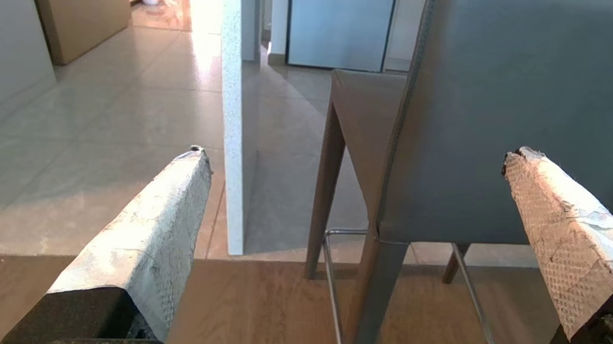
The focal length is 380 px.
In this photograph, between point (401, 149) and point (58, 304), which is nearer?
point (58, 304)

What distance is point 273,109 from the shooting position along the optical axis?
6.269 ft

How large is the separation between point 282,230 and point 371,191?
0.807 meters

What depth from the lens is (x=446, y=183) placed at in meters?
0.353

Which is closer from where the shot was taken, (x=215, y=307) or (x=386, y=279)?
(x=386, y=279)

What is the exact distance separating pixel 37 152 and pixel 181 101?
0.661m

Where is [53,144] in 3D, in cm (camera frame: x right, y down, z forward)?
(-93.5, -10.1, 147.4)

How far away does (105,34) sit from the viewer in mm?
2598

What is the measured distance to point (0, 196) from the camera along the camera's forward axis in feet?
3.950

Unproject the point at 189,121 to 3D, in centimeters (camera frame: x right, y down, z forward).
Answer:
(-51.0, -22.2, 173.6)

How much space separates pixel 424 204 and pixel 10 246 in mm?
1124

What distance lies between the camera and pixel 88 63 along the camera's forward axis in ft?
7.266

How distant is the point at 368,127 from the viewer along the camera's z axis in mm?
510

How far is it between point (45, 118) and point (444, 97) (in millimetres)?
1787

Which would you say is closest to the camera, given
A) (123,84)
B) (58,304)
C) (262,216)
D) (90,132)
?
(58,304)

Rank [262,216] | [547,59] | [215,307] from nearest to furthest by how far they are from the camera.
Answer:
[547,59]
[215,307]
[262,216]

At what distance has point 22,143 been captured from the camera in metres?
1.455

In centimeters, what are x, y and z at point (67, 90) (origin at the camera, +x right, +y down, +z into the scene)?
(-113.5, -38.9, 189.8)

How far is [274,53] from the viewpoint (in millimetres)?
2500

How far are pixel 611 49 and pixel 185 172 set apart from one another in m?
0.333

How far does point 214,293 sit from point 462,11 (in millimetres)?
885

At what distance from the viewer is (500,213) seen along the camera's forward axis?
37.8 cm

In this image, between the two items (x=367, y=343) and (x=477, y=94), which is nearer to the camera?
(x=477, y=94)
